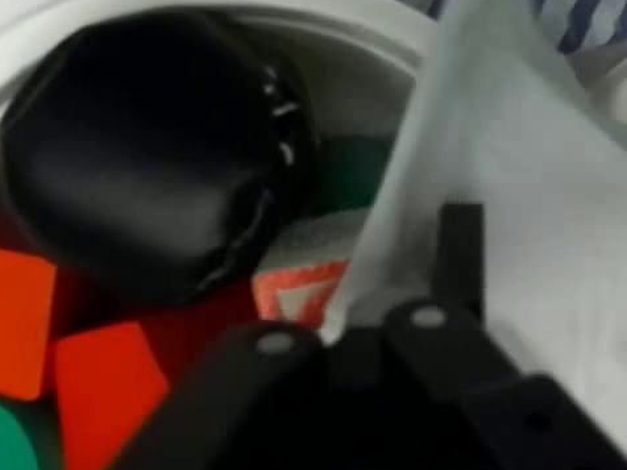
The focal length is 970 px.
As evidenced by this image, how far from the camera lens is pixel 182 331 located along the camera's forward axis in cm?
19.1

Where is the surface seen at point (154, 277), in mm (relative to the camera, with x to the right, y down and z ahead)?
(-28, 7, 180)

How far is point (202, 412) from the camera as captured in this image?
108mm

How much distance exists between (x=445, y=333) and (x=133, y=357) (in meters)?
0.09

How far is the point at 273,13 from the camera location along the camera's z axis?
19.8 centimetres

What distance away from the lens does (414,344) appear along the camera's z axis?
119mm

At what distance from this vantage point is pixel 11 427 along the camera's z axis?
203 mm

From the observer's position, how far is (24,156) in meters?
0.17

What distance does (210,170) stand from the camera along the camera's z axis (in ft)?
0.57

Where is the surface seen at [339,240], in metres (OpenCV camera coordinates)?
(0.005, 0.001, 0.174)

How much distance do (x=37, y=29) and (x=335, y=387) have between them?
10.5 centimetres

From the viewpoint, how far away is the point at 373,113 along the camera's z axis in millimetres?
232

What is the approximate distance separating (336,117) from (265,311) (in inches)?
2.69

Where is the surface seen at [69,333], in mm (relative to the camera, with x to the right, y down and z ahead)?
(-47, 19, 202)

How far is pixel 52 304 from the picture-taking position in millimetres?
197

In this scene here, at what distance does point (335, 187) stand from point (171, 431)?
10.4 centimetres

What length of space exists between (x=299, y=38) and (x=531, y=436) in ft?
0.44
